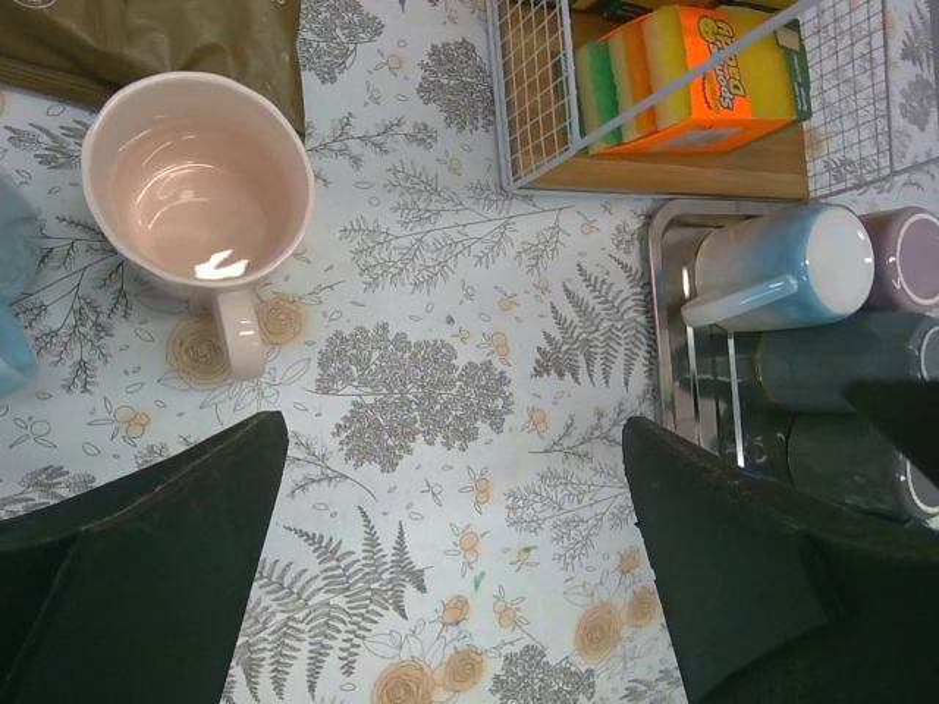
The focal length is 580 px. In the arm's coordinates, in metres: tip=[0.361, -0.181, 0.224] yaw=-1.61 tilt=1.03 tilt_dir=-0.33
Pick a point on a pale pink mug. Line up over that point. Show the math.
Pale pink mug: at (198, 184)
Spot straight below the gripper: (305, 413)
Gap right in the image ≈ -0.062 m
Gap up in the image ≈ 0.122 m
Image right, in the arm's axes = (cos(yaw), sin(yaw)) = (cos(-1.61), sin(-1.61)) = (-0.039, -0.999)
Image up, in the arm's axes = (-sin(yaw), cos(yaw)) = (0.999, -0.039)
Move = gap right * image right + gap up * image up = -0.062 * (-0.039, -0.999) + 0.122 * (0.999, -0.039) = (0.124, 0.057) m
New position = tip + move = (0.361, -0.181) + (0.124, 0.057) = (0.485, -0.124) m
Distance to move = sqrt(0.124^2 + 0.057^2) = 0.136 m
Lined up before the move (within 0.02 m)? 0.136 >= 0.02, so no
